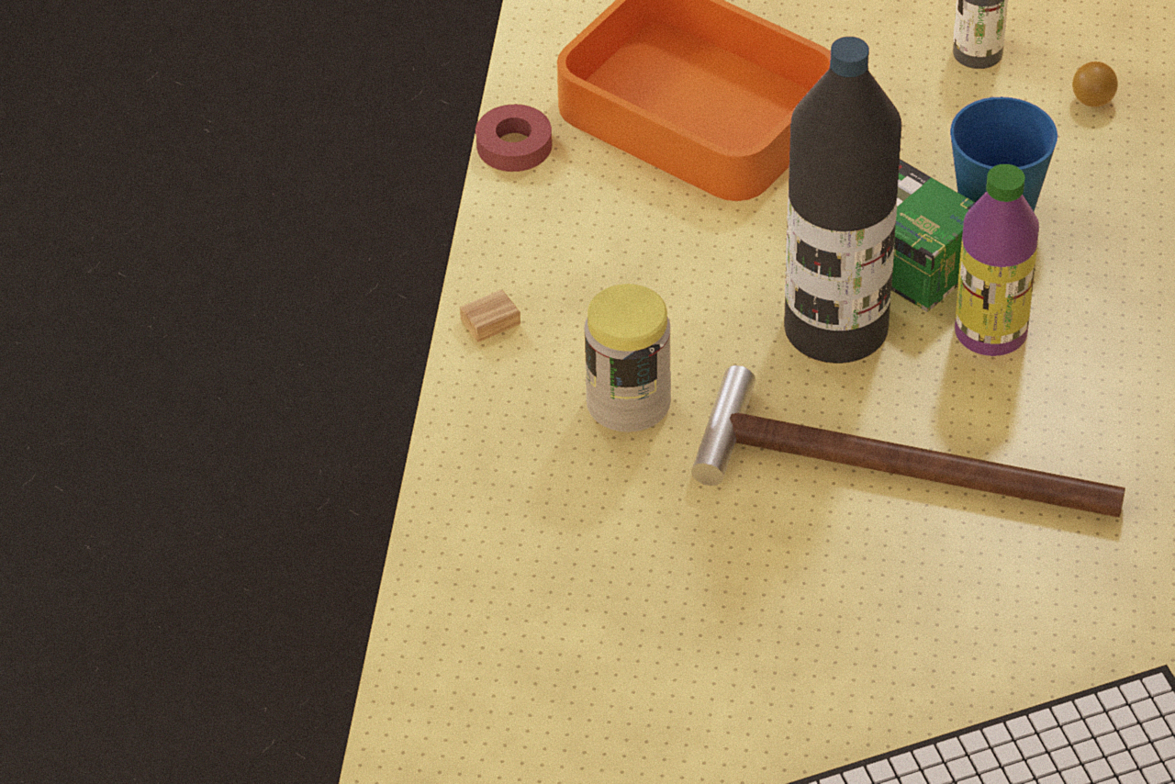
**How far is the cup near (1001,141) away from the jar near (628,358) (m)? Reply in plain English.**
Straight line: 0.44 metres.

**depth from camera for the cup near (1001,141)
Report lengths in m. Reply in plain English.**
It's 3.01 metres away.

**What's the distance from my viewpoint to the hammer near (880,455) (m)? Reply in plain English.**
Somewhere near 2.80 metres.

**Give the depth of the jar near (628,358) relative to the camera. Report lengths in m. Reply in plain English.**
Its depth is about 2.78 metres.

